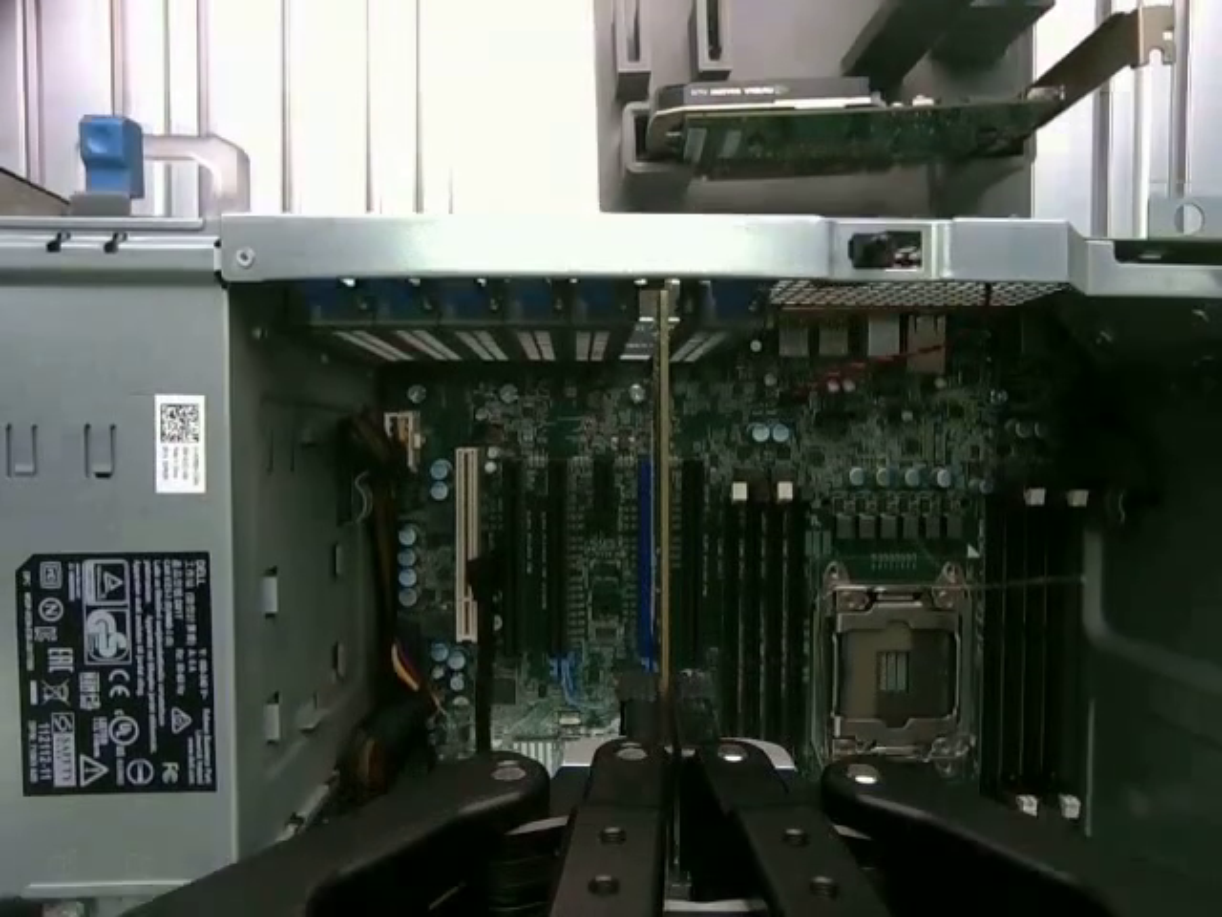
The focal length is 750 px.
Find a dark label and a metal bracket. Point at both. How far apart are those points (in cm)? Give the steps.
Dark label: at (115, 667), depth ≈ 19.6 cm
Metal bracket: at (1095, 63), depth ≈ 26.5 cm
Offset in the image plane ≈ 36.1 cm
Depth offset = 26.5 - 19.6 = 6.9 cm
Distance = √(offset in the image plane² + depth offset²) = √(36.1² + 6.9²) = 36.8 cm
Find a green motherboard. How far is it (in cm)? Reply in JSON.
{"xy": [571, 499], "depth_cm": 34.5}
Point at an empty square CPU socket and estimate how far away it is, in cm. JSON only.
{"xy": [888, 667], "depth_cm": 35.0}
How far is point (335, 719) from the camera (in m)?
0.281
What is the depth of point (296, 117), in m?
0.354
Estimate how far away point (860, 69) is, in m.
0.346
